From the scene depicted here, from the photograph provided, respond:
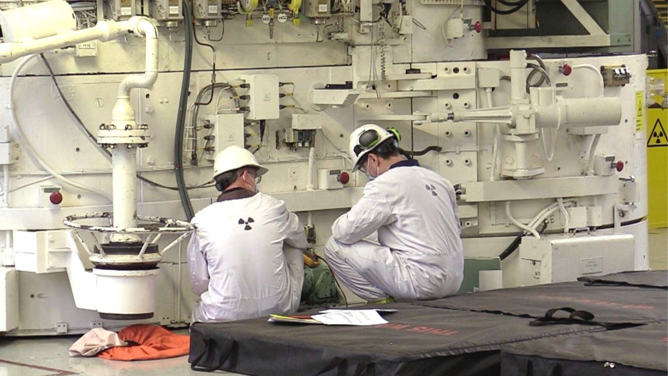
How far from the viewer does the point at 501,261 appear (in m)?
8.14

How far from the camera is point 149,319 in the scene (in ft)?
23.7

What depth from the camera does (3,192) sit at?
6.96 m

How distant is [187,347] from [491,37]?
4080 mm

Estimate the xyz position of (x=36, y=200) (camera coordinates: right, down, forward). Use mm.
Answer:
(-1800, 77, 7016)

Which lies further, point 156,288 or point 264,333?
point 156,288

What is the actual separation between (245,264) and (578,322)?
6.20ft

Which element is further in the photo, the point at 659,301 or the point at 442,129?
the point at 442,129

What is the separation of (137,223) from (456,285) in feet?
6.57

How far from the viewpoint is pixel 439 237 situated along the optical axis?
21.2 ft

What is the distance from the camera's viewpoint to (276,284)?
6.31 metres

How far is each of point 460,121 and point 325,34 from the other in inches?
42.8

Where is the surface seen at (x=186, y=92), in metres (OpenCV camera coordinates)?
(-0.92, -0.59, 7.19)

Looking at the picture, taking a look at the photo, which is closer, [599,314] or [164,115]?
[599,314]

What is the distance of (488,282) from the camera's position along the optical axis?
7.70 m

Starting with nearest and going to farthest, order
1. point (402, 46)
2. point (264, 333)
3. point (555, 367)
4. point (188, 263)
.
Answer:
point (555, 367) → point (264, 333) → point (188, 263) → point (402, 46)

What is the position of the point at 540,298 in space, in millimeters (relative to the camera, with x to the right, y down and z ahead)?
(1087, 581, 6098)

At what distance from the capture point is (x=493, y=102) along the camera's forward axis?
800cm

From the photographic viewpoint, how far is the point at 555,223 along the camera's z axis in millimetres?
8234

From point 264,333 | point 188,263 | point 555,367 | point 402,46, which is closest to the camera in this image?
point 555,367

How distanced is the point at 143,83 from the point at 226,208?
980 millimetres

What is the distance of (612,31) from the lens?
9.38 meters

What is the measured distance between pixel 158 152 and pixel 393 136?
152cm
